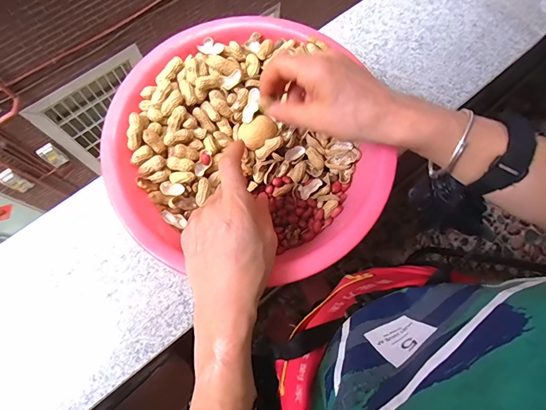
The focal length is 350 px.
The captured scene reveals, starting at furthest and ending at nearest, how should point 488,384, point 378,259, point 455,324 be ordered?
point 378,259 > point 455,324 > point 488,384

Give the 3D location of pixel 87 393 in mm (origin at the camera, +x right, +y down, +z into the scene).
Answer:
(-178, 182, 345)

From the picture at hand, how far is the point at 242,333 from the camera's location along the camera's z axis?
248 mm

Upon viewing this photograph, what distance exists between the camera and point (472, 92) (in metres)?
0.440

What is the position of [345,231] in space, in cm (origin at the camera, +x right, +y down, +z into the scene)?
(6.5, 2.3, 31.1)

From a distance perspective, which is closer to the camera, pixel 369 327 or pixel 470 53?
pixel 369 327

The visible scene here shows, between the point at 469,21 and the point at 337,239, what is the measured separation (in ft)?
1.249

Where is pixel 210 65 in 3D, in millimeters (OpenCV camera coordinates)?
(-63, -142, 357)

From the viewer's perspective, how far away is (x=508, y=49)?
0.457m

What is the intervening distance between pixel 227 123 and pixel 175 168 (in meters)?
0.072

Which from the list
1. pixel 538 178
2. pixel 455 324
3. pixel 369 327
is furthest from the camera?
pixel 369 327

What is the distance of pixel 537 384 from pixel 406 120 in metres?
0.183

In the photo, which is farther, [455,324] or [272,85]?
[272,85]

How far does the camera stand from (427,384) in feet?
0.687

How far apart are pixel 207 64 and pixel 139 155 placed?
11.6cm

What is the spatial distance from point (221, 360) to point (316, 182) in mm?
199

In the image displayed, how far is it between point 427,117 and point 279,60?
4.86 inches

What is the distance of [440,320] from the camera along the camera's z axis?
261 mm

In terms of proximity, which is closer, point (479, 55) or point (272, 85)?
point (272, 85)

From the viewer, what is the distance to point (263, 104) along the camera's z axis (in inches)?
12.41

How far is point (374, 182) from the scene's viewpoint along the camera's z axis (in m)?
0.336

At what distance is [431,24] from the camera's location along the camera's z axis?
0.463 metres

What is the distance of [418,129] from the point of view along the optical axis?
26.6 cm
